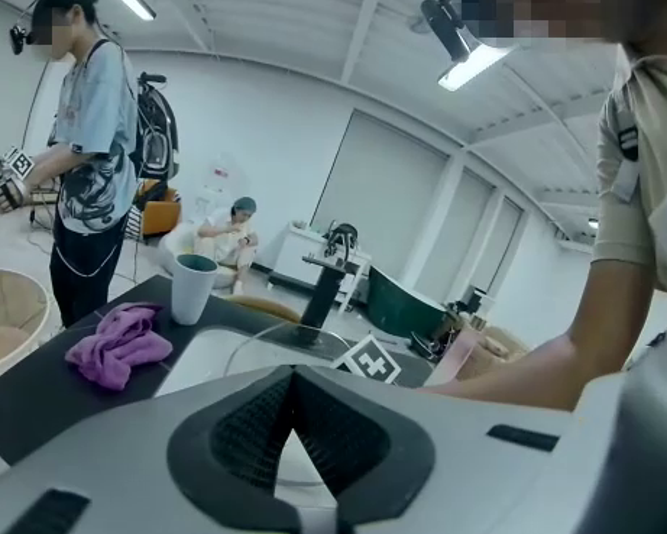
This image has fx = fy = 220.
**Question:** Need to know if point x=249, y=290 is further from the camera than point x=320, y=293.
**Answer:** yes

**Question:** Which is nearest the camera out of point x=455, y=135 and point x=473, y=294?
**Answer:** point x=455, y=135

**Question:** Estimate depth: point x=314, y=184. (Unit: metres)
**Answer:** 2.73 metres

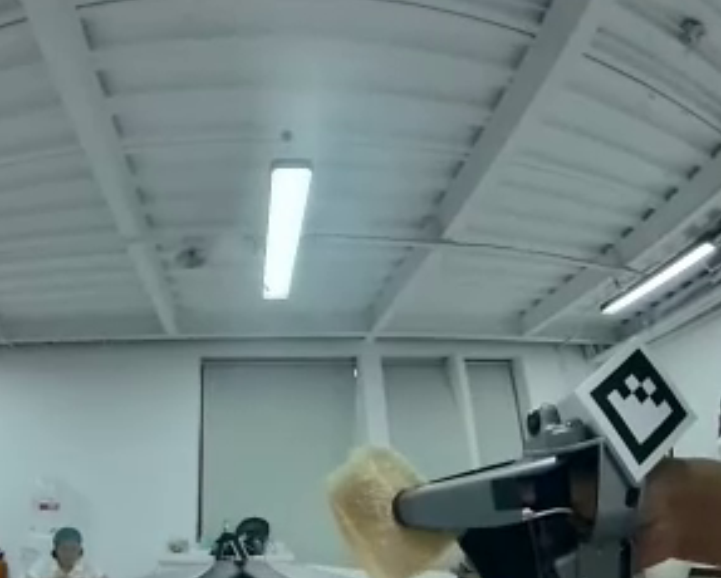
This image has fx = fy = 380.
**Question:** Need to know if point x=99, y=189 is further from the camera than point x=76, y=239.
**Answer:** no

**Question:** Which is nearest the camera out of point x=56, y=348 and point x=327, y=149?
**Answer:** point x=327, y=149

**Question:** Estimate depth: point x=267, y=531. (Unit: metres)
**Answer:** 2.62 metres

